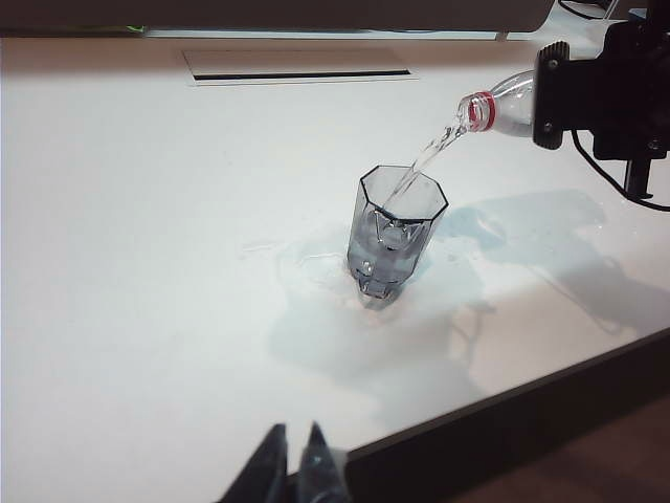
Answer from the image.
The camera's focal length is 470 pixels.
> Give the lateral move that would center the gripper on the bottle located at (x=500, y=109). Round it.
15 centimeters right to line up with the bottle located at (x=500, y=109).
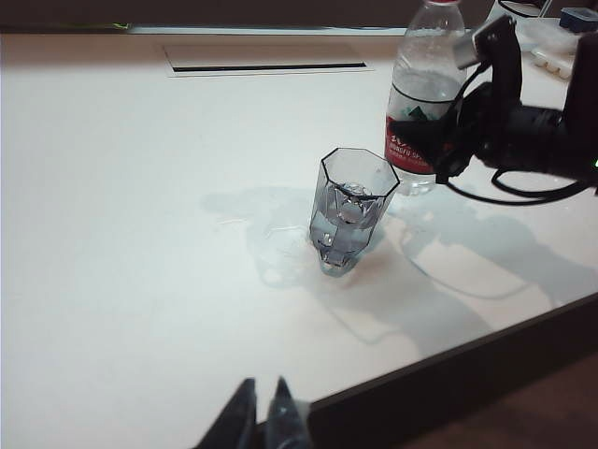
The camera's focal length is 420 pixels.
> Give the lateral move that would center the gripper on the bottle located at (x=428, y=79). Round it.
12 centimeters right to line up with the bottle located at (x=428, y=79).
